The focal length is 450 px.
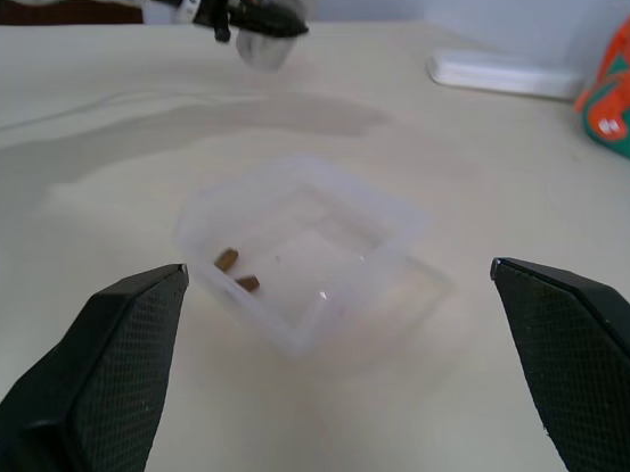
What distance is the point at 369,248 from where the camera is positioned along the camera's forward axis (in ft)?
1.012

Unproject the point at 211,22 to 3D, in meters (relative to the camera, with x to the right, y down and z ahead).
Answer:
(-0.079, -0.163, 0.337)

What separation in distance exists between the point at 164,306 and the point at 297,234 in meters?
0.222

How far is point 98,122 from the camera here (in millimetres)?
399

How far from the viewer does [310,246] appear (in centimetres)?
30.1

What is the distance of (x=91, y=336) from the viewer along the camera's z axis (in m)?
0.065

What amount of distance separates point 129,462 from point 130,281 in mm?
31

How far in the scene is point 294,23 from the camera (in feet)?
1.139

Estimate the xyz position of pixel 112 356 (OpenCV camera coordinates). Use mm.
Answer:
(-29, 17, 64)

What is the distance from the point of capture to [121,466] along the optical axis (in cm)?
6.6

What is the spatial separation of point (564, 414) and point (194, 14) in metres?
0.345

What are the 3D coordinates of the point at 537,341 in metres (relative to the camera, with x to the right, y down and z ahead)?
(0.042, 0.020, 0.085)

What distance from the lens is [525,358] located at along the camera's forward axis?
89 mm

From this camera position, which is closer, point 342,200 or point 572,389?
point 572,389

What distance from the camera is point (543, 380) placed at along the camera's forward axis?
0.081 meters

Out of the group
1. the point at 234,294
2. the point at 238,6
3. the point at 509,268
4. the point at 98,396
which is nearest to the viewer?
the point at 98,396

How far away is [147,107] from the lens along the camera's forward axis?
0.430m

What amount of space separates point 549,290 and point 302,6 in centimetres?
32.4

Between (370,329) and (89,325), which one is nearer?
(89,325)

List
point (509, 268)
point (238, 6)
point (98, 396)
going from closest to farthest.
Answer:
point (98, 396) → point (509, 268) → point (238, 6)

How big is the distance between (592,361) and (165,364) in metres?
0.075

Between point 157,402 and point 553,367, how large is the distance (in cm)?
7.2

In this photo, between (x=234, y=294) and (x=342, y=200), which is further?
(x=342, y=200)
